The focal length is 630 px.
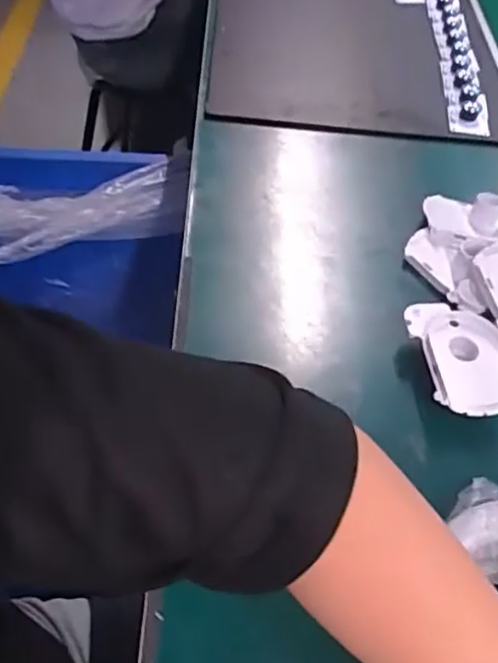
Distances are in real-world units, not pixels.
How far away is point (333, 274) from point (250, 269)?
7.4 cm

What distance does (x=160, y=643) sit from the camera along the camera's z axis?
36.5cm

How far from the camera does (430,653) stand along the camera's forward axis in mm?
260

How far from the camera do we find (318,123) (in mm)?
727

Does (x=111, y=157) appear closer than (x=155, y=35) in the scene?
Yes

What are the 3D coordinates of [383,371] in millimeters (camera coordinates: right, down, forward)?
(110, 33, 521)

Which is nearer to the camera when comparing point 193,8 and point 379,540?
point 379,540

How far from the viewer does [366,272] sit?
581 mm

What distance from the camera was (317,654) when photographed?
1.193 ft

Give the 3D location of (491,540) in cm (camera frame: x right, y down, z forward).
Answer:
(15.3, 13.3, 39.7)

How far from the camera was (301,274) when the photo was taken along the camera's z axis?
575mm

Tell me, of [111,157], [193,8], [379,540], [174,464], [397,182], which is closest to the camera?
[174,464]

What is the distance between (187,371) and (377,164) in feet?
1.58

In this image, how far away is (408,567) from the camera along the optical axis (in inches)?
10.33

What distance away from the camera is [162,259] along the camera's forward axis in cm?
87.0

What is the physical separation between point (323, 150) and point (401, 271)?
18.0 centimetres

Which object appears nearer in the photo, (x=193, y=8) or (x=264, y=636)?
(x=264, y=636)

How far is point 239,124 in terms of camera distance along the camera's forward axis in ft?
2.32

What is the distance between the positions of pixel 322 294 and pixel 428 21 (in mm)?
531

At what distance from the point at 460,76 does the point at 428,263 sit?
0.32 meters

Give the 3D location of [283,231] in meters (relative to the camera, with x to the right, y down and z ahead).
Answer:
(0.032, -0.095, 0.609)

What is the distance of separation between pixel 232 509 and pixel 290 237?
1.307ft

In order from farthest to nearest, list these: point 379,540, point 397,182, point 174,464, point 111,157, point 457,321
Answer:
1. point 111,157
2. point 397,182
3. point 457,321
4. point 379,540
5. point 174,464
